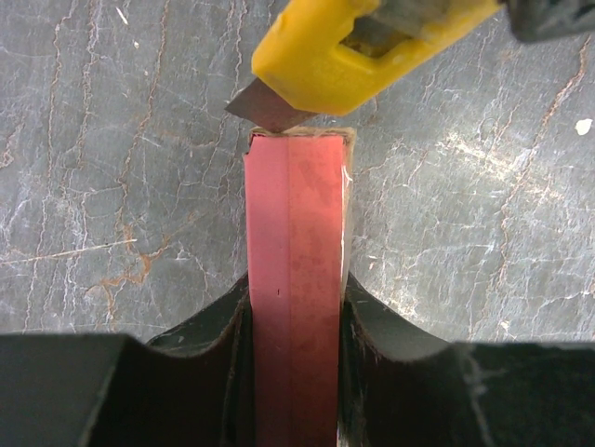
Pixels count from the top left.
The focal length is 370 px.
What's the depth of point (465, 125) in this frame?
16.2 cm
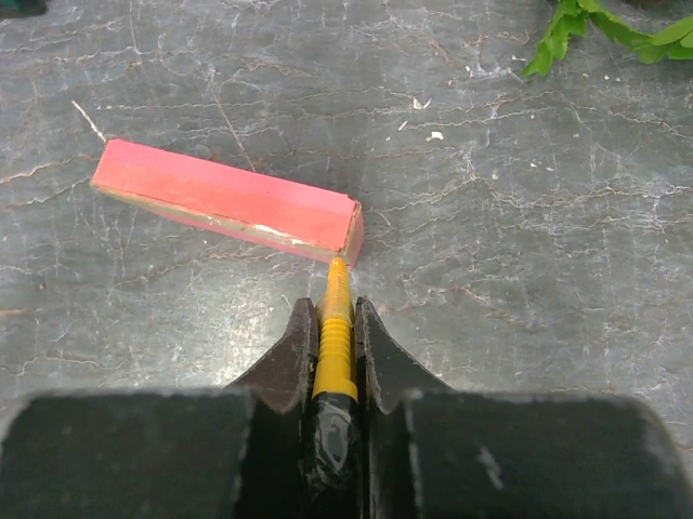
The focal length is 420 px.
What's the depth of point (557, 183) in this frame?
26.8 cm
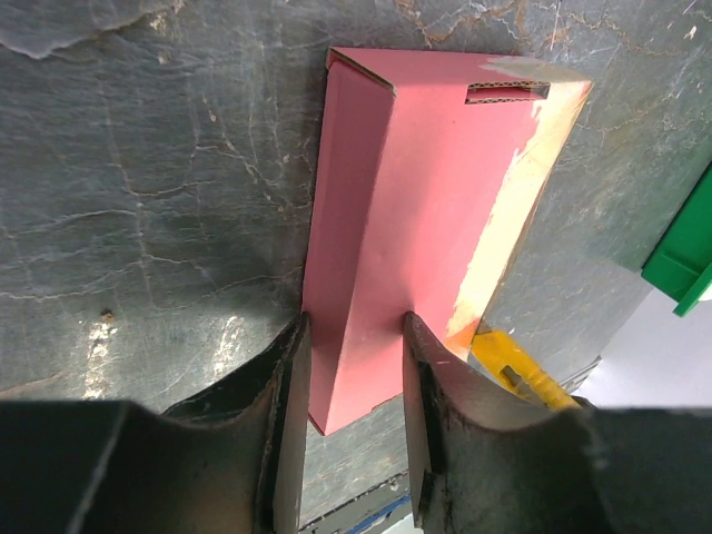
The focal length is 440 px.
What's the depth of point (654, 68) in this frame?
21.2 cm
